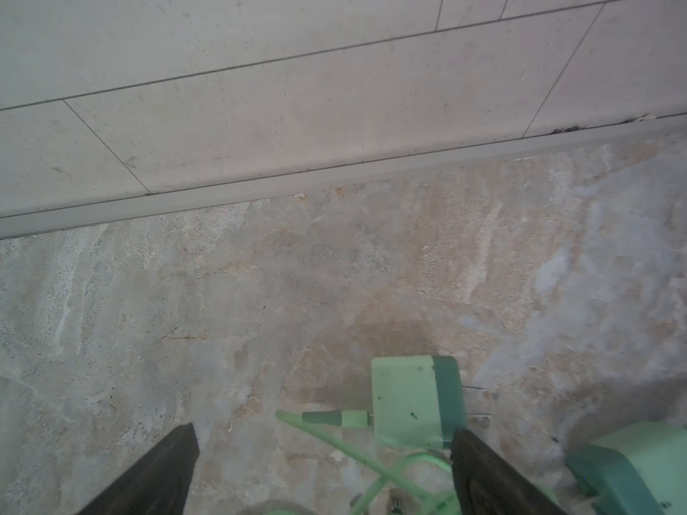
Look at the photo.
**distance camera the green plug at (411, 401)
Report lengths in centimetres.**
About 14 centimetres.

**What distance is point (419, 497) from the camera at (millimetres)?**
Maybe 148 millimetres.

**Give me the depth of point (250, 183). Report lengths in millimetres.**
Estimated at 240 millimetres.

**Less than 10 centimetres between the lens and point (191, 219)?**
no

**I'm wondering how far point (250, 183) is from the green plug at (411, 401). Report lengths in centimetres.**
Approximately 19 centimetres.

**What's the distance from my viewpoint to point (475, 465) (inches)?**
It's roughly 3 inches from the lens.

